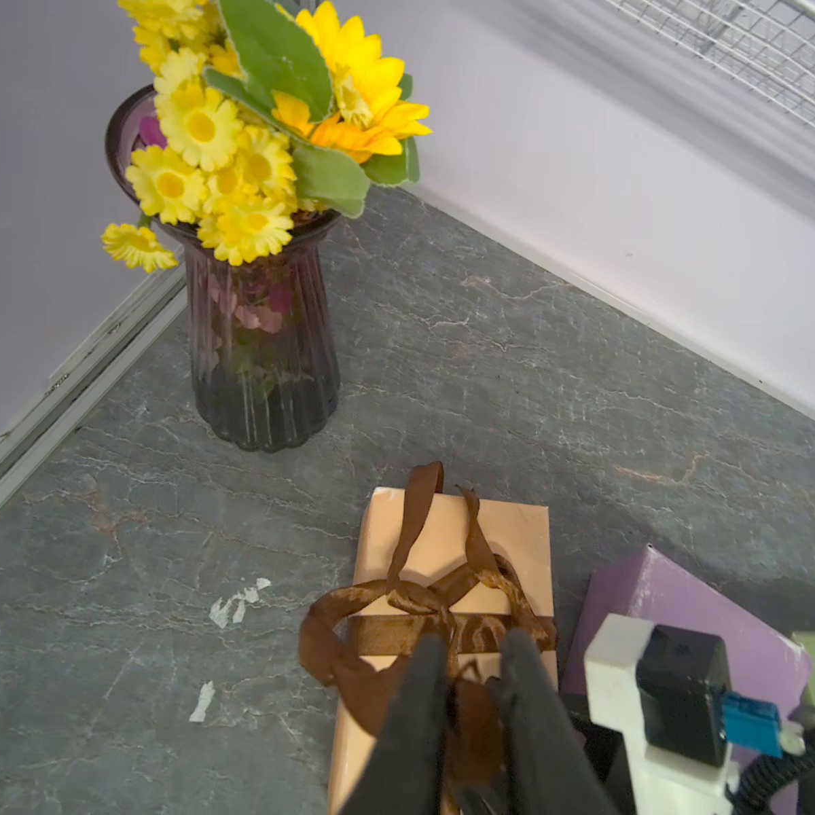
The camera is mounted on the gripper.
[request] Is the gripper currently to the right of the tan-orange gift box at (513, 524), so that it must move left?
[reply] No
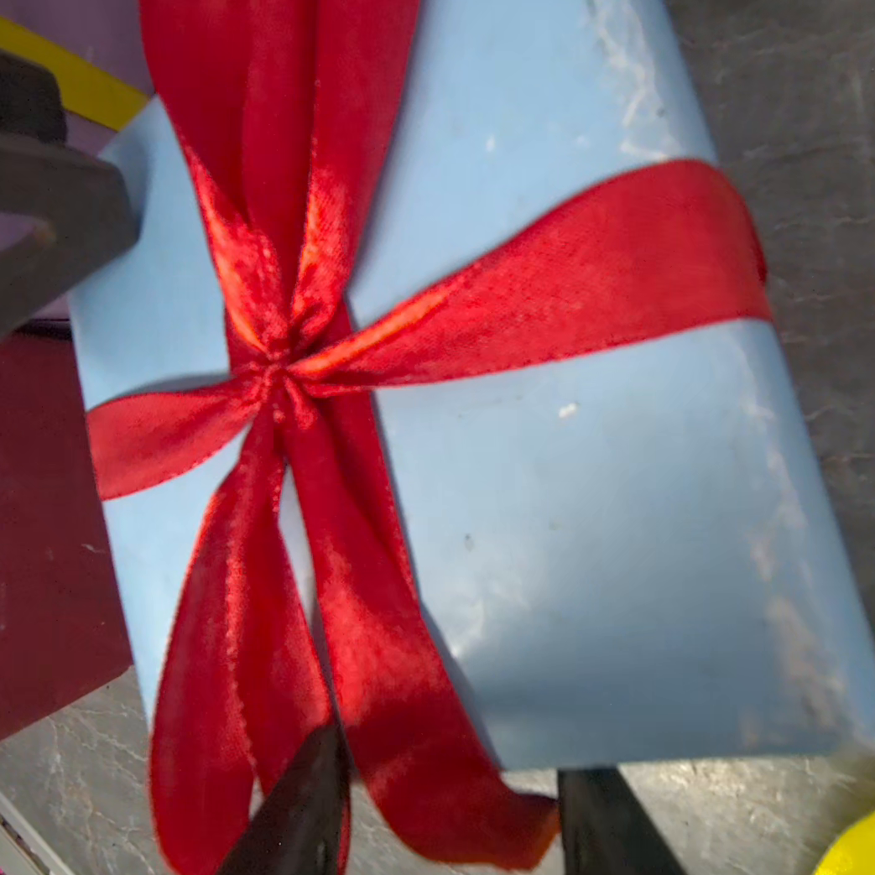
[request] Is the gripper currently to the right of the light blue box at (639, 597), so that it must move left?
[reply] No
